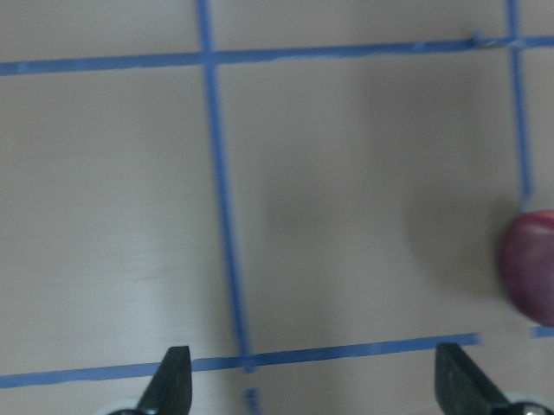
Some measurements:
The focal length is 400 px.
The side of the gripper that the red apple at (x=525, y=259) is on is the right.
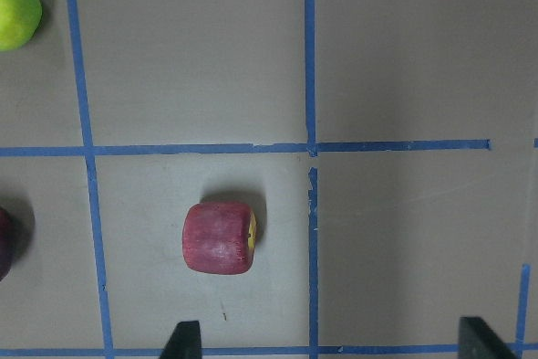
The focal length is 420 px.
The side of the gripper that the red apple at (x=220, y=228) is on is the left.
